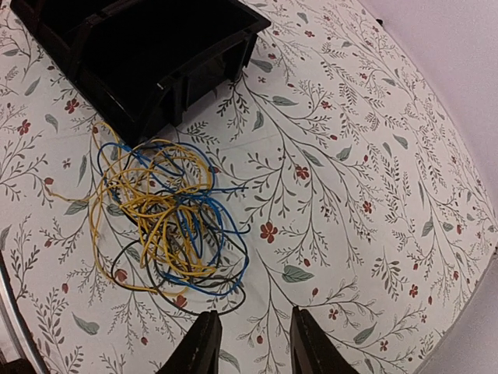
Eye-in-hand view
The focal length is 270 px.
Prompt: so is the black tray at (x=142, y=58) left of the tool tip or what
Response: yes

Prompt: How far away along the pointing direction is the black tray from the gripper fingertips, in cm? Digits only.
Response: 24.7

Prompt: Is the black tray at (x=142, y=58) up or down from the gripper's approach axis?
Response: up

